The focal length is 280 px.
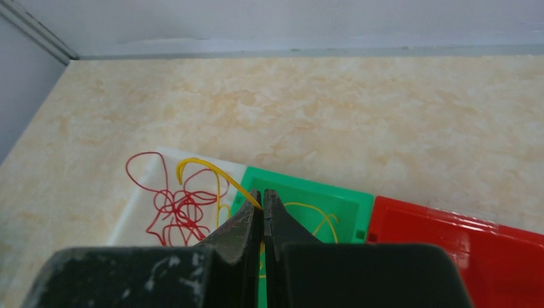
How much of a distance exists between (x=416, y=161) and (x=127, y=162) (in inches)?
15.90

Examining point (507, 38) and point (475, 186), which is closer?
point (475, 186)

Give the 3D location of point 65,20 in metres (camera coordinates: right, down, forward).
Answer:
(-0.412, -0.269, 0.546)

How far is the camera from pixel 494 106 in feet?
1.018

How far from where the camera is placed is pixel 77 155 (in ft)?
1.537

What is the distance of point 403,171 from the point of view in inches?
12.11

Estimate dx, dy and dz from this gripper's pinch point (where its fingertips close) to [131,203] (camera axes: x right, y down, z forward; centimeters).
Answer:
(-14.6, 3.0, 14.6)

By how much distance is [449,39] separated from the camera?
1.196ft

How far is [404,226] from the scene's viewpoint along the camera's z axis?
0.225 m

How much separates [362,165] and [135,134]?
0.356 metres

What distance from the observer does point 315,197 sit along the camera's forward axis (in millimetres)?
253

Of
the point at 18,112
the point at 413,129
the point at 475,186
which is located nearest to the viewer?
the point at 475,186

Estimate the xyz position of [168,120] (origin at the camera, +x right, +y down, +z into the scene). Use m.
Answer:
(-0.167, -0.057, 0.444)

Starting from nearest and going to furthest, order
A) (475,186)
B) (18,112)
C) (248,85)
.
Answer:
(475,186), (248,85), (18,112)

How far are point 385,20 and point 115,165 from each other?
17.74 inches

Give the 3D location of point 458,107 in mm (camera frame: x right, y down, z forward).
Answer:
(218, -57, 322)

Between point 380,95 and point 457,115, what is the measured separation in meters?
0.090

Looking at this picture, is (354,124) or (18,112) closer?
(354,124)

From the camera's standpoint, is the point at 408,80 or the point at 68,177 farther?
the point at 68,177

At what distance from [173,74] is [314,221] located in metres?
0.362

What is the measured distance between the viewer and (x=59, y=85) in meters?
0.579

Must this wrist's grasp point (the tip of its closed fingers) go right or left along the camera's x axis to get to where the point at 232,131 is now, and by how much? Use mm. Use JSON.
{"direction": "left", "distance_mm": 53}

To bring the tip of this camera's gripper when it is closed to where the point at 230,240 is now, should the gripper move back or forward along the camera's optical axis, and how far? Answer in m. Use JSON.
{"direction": "back", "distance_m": 0.069}

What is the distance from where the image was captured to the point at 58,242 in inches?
15.69

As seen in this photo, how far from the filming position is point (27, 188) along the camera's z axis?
467mm

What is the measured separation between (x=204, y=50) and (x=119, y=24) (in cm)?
17.9

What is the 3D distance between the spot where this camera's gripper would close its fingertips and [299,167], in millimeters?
200
